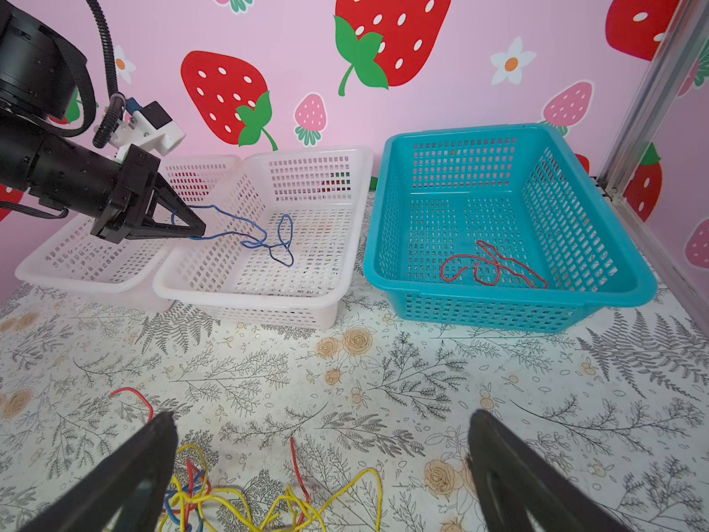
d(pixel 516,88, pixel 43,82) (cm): 62
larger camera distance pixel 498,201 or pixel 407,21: pixel 498,201
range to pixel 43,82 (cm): 21
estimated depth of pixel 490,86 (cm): 52
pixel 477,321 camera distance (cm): 38
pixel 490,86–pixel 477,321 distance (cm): 38
